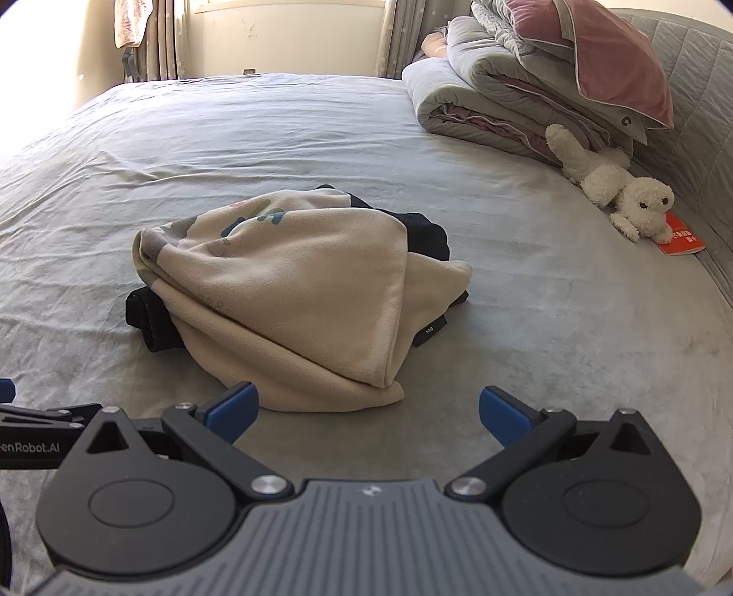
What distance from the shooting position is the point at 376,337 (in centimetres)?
23.2

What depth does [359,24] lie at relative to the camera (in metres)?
1.772

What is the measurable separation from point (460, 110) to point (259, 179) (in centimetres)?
49.3

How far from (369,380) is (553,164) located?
749 mm

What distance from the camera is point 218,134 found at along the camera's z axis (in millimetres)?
590

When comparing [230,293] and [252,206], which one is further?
[252,206]

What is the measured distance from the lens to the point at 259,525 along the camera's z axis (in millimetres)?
46

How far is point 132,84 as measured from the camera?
3.538ft

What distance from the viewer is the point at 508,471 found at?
0.060 meters

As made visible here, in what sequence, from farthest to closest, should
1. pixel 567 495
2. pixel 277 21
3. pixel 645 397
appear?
pixel 277 21 > pixel 645 397 > pixel 567 495

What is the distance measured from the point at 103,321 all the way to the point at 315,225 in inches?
8.75

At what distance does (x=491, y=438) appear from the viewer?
223 millimetres

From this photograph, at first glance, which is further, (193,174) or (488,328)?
(193,174)

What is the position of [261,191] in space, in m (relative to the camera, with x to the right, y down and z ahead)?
(-0.146, -0.153, 0.429)

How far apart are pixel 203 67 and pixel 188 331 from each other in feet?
8.689

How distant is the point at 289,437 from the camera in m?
0.211

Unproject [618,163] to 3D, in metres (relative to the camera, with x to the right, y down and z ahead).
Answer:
(0.585, -0.330, 0.592)

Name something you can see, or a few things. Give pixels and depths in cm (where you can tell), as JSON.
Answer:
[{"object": "red booklet", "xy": [682, 236]}, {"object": "black garment", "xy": [151, 321], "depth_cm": 21.7}, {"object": "crumpled cream garment", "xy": [293, 293], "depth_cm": 23.1}, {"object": "pink pillow", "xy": [615, 64]}, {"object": "white plush toy", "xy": [614, 183], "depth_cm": 51.2}]
